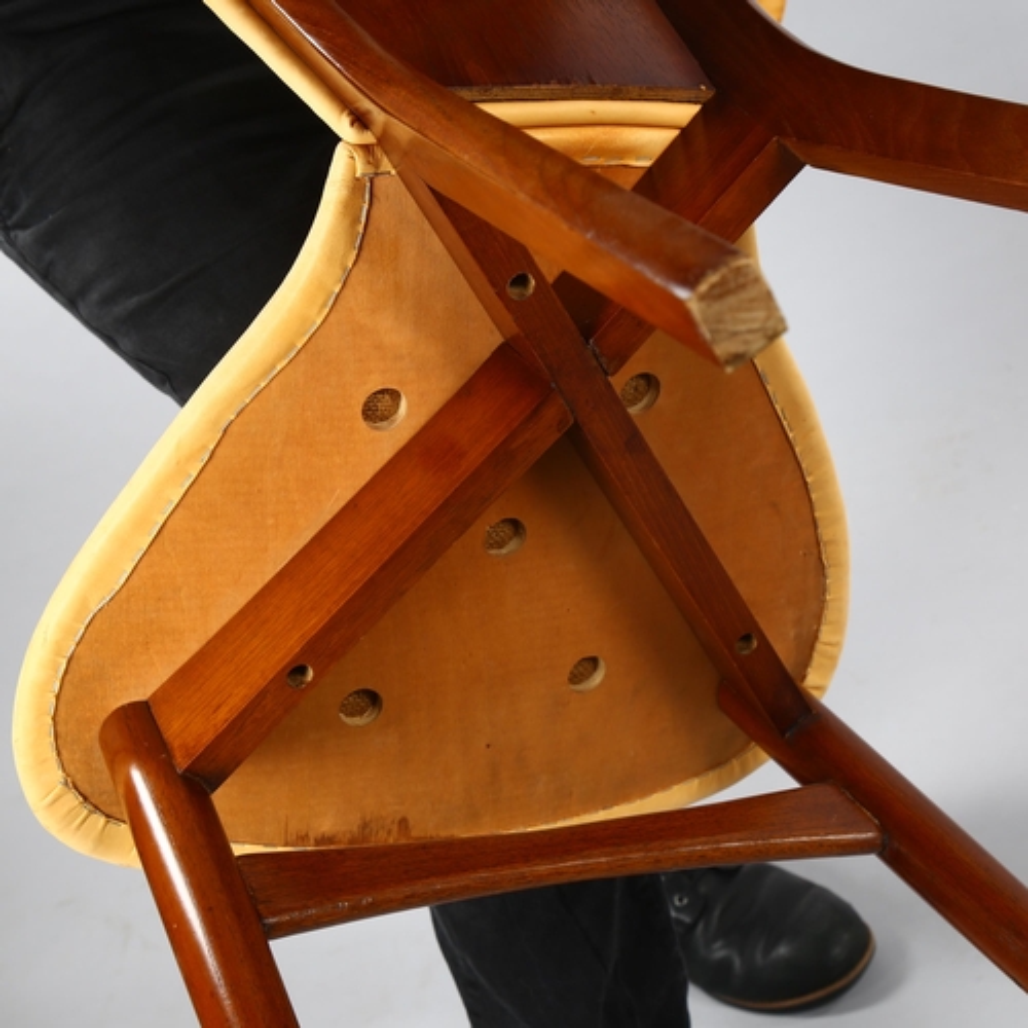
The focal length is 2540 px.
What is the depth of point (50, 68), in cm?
128.4
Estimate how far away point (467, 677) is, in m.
1.28
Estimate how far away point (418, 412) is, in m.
1.21
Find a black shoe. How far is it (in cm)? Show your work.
Location: (765, 936)
Edges: (671, 907), (866, 967)
Apparent size = √((866 - 671)² + (967 - 907)²) = 204 px
Physical size ≈ 14.0 cm
Distance from the camera = focal length · physical size / apparent size = 2540 · 14.0 / 204 = 174.3 cm
